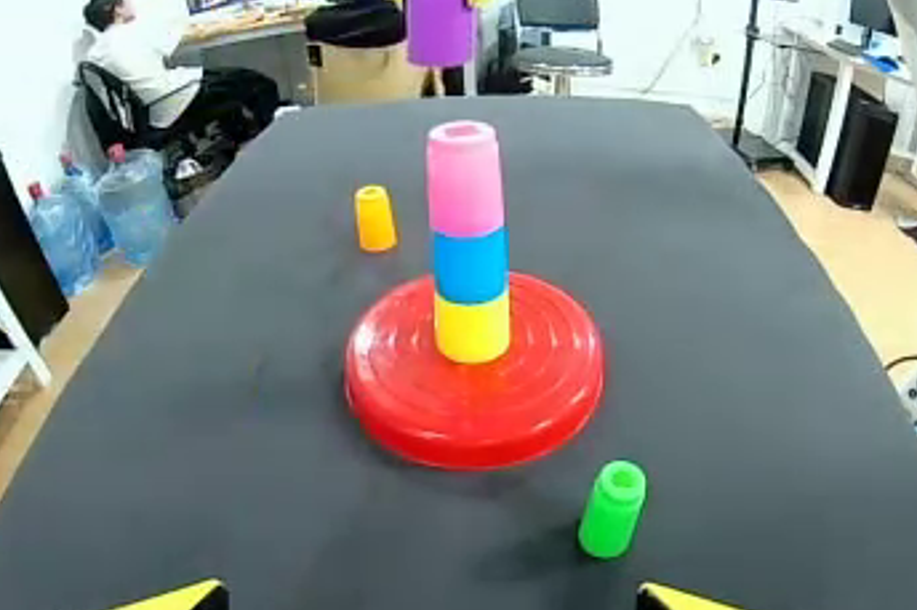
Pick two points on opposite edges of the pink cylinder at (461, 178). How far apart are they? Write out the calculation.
True span ≈ 3.7 cm
Opposite edges: (427, 178), (499, 178)
Apparent span = 499 − 427 = 72 px
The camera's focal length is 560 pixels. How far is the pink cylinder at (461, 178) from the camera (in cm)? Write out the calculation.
Distance = focal length × true span / apparent span = 560 × 3.7 / 72 = 28.8 cm
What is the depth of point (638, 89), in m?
2.58
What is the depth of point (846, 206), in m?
1.78
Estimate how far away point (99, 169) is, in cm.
208.1
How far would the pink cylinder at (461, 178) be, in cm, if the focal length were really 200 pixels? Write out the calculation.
Distance = focal length × true span / apparent span = 200 × 3.7 / 72 = 10.3 cm
